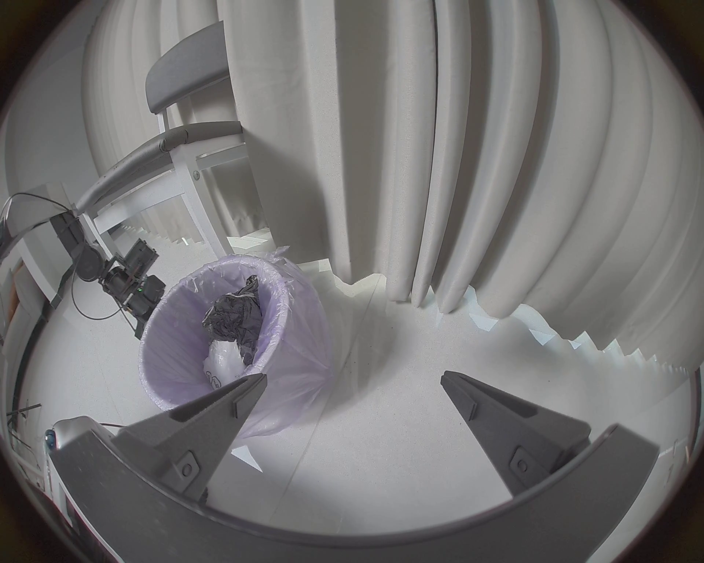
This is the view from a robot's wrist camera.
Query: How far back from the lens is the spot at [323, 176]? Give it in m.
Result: ~0.34 m.
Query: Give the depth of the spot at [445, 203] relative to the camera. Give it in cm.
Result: ~26 cm.
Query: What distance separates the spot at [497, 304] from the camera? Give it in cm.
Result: ~39 cm.
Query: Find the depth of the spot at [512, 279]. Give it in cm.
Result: ~34 cm.
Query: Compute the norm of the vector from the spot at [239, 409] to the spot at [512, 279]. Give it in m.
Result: ~0.48 m.
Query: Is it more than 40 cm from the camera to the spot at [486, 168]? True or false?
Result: False.
